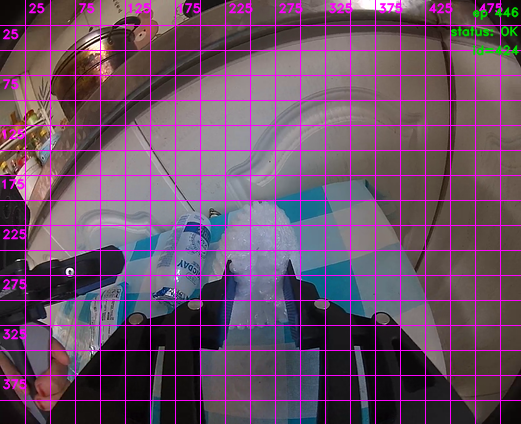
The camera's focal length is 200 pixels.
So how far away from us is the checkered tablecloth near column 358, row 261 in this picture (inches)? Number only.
5.5
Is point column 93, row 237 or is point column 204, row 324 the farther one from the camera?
point column 93, row 237
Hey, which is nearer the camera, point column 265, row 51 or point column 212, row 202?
point column 265, row 51
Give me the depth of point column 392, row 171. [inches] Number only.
9.2
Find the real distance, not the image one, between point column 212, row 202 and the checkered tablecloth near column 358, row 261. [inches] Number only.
7.4
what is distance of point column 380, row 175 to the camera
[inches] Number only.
9.3
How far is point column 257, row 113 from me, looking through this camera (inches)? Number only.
7.3
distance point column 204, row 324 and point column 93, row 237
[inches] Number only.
14.7
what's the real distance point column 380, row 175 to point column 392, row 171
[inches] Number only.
0.9
